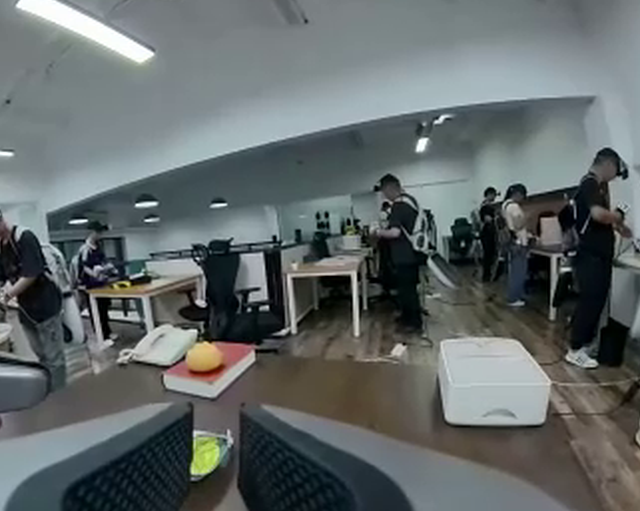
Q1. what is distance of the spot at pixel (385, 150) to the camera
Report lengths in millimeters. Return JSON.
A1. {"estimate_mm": 5751}

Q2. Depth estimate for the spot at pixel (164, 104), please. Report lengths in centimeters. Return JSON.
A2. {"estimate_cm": 327.1}

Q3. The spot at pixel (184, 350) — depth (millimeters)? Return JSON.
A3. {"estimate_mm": 937}

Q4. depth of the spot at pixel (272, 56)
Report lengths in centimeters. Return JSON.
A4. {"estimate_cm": 297.7}

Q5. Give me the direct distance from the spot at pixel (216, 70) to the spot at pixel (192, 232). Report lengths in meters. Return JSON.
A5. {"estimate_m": 3.423}

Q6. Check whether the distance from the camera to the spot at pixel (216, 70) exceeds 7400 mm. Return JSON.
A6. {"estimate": false}

